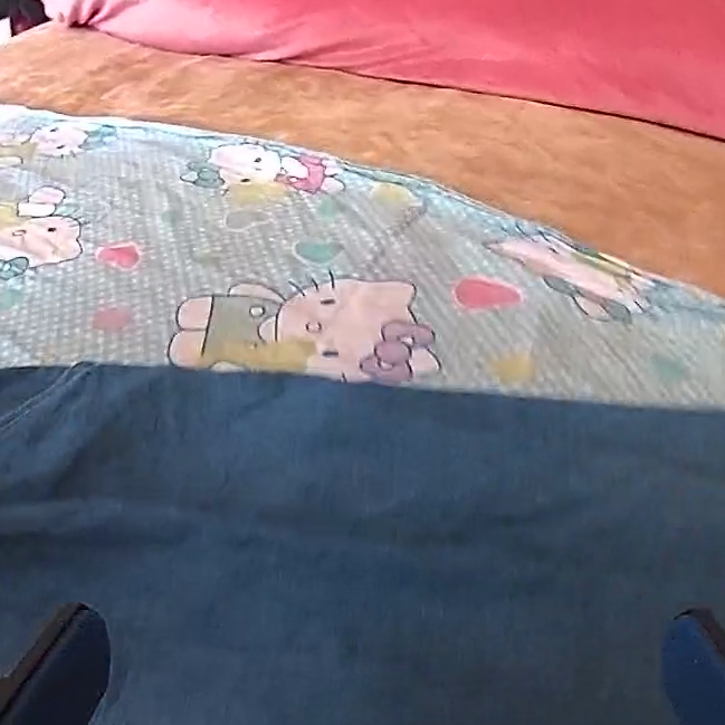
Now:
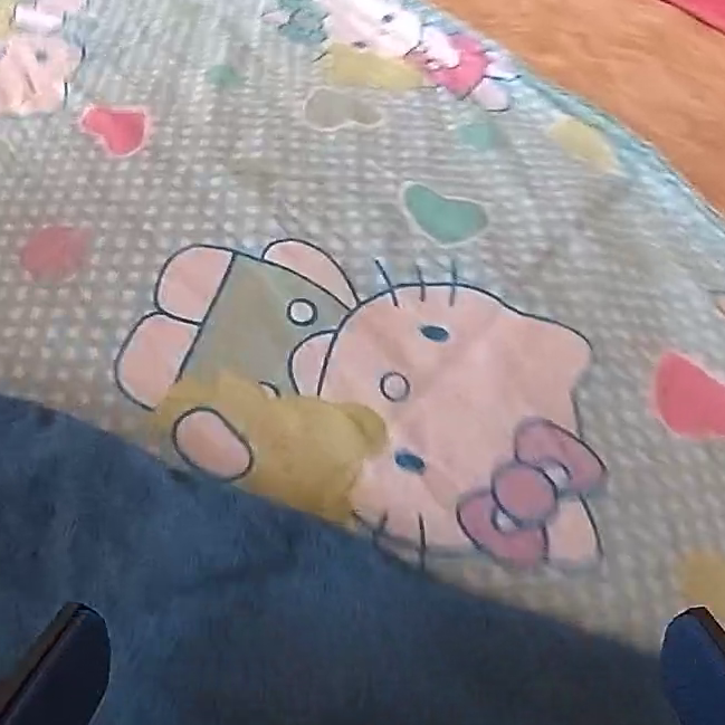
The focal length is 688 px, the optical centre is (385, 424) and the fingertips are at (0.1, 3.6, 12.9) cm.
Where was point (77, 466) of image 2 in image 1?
[168, 380]
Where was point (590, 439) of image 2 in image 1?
[422, 322]
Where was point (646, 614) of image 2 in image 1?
[476, 384]
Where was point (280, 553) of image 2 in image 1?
[276, 388]
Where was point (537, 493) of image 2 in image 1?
[399, 349]
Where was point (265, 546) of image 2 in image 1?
[268, 387]
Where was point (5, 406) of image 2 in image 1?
[120, 368]
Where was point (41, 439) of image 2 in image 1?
[144, 373]
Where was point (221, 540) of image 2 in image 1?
[246, 391]
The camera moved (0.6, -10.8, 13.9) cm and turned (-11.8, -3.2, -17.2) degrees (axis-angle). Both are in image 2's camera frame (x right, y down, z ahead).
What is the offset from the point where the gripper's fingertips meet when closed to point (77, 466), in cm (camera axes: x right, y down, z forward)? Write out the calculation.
In image 1: (168, 380)
Lens distortion: large, but it has little effect on this depth
With the camera's turn undone = (168, 380) rotated by (11.8, 3.2, 17.2) degrees = (245, 178)
Disparity in y = 178 − 466 = -288 px
Pixels from centre = 178 − 424 = -246 px
Depth = (focal length × move down − pixels from centre × move ahead) ÷ disparity = (688 × (-10.8) − (-246) × 13.9) ÷ (-288) = (-7430.4 − (-3419.4)) ÷ (-288) = -4011 ÷ (-288) = 13.9 cm
Right of the camera ≈ -6.7 cm
Down from the camera ≈ 0.9 cm
Offset = (right, down, depth) − fingertips = (-6.7, 0.9, 13.9) − (0.1, 3.6, 12.9) = (-6.8, -2.7, 1.0) cm
If I closed now, would that point be between the fingertips? no
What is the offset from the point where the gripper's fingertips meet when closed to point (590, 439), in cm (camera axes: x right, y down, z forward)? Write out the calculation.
In image 1: (422, 322)
Lens distortion: small
With the camera's turn undone = (422, 322) rotated by (11.8, 3.2, 17.2) degrees = (515, 194)
Disparity in y = 194 − 439 = -245 px
Pixels from centre = 194 − 424 = -230 px
Depth = (focal length × move down − pixels from centre × move ahead) ÷ disparity = (688 × (-10.8) − (-230) × 13.9) ÷ (-245) = (-7430.4 − (-3197)) ÷ (-245) = -4233.4 ÷ (-245) = 17.3 cm
Right of the camera = (x − centre x) × depth ÷ focal length = (590 − 385) × 17.3 ÷ 688 = 5.2 cm
Down from the camera = (y − centre y) × depth ÷ focal length = (439 − 424) × 17.3 ÷ 688 = 0.4 cm
Offset = (right, down, depth) − fingertips = (5.2, 0.4, 17.3) − (0.1, 3.6, 12.9) = (5.1, -3.2, 4.4) cm
If I closed now, would that point be between the fingertips? no
